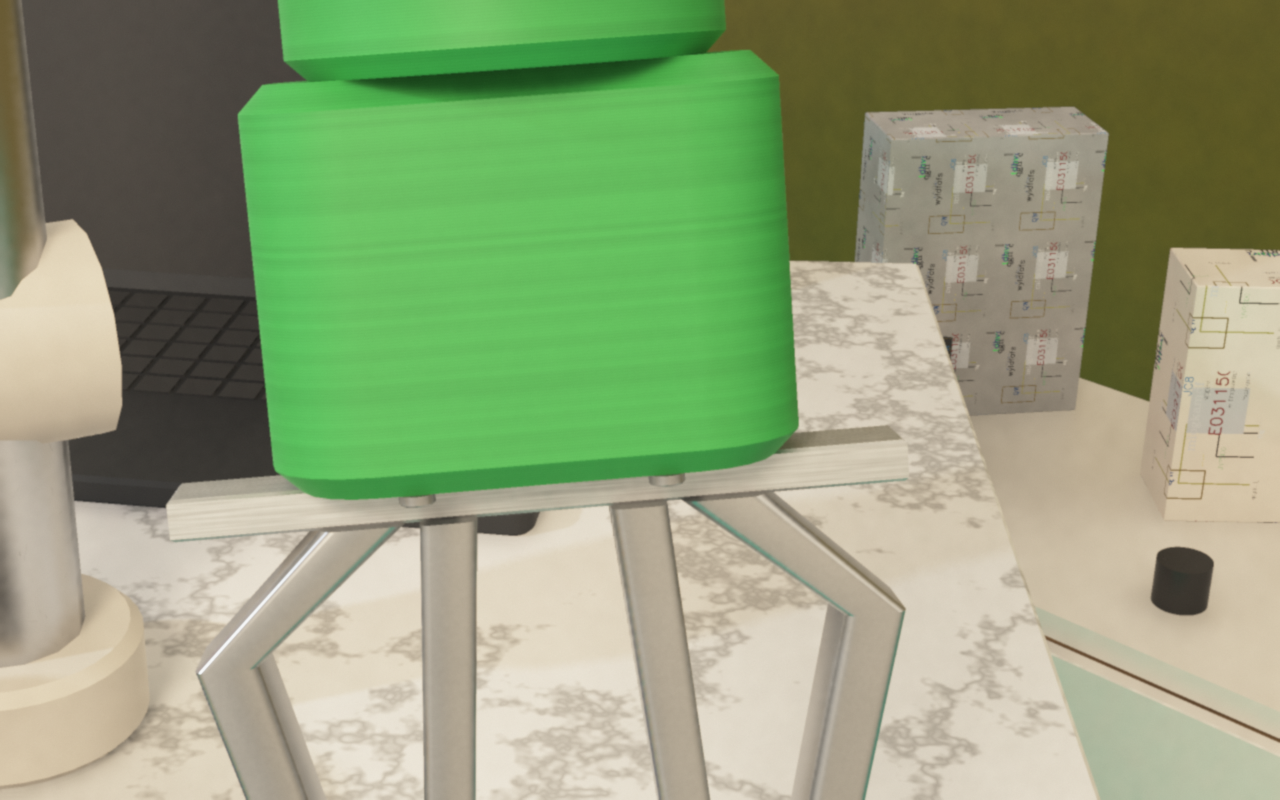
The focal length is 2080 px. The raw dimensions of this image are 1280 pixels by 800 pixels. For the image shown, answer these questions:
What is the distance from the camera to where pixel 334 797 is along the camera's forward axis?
2.140 ft

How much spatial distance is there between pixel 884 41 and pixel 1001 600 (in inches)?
90.30

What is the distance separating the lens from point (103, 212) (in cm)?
101.1

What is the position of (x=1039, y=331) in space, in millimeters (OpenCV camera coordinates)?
(285, -49, 1481)

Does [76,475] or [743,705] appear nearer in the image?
[743,705]

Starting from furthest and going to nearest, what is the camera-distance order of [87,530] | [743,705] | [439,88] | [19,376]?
[87,530], [743,705], [19,376], [439,88]

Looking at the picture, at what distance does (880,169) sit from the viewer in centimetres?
142.9

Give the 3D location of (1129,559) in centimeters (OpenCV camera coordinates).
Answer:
(30.7, 10.0, 130.5)

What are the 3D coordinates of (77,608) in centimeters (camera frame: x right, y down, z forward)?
(-18.1, 6.7, 66.8)

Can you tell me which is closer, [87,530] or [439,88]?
[439,88]

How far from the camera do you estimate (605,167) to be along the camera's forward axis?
0.271 meters

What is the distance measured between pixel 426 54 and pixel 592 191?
2.9 cm

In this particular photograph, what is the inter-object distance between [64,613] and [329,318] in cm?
42.1

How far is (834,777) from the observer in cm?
30.0

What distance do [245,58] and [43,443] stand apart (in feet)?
1.317

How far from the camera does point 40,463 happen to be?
2.082 feet

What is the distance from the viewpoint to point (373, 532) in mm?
289

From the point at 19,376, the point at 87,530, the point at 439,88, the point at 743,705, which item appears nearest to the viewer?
the point at 439,88

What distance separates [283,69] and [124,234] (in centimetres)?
11.3

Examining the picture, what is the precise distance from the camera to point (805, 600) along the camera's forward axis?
0.774 meters

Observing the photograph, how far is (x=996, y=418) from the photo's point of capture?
149.6cm

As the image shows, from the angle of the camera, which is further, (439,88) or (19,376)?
(19,376)

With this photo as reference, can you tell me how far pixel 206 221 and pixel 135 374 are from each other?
0.117 metres
